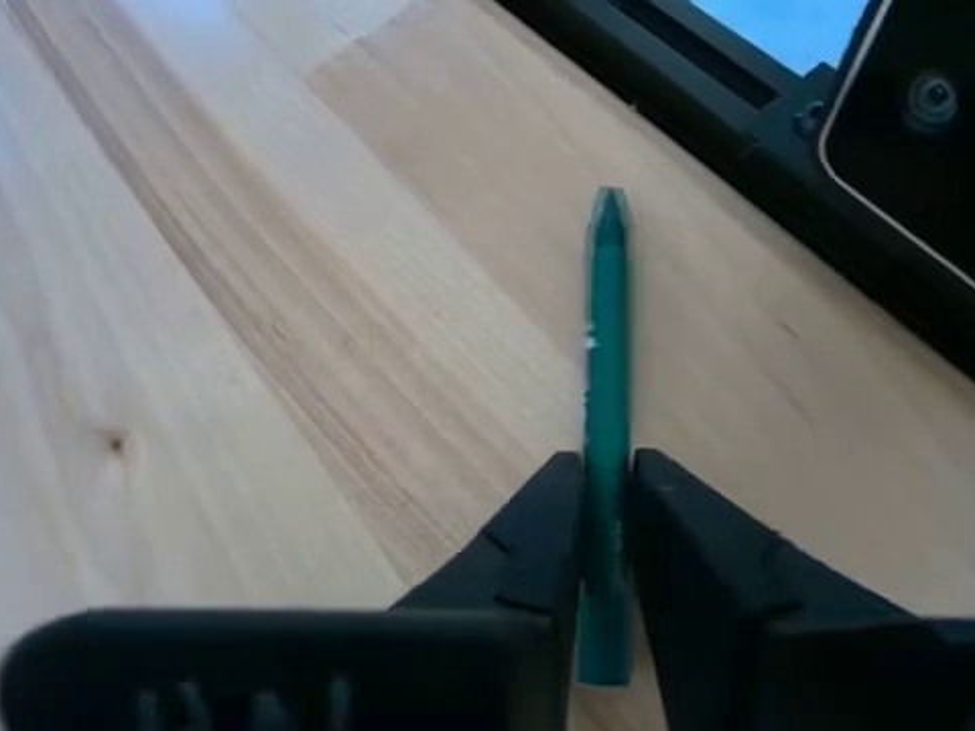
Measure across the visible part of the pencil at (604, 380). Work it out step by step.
Real size ≈ 8.8 cm
Opposite edges: (604, 187), (604, 683)
Apparent size = 683 − 187 = 496 px
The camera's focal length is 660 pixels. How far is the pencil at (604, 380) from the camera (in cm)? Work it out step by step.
Distance = focal length × real size / apparent size = 660 × 8.8 / 496 = 11.7 cm
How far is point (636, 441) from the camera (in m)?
0.11
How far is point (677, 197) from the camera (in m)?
0.13
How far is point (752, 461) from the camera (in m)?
0.11
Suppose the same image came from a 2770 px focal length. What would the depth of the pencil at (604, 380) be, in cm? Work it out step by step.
Distance = focal length × real size / apparent size = 2770 × 8.8 / 496 = 49.1 cm
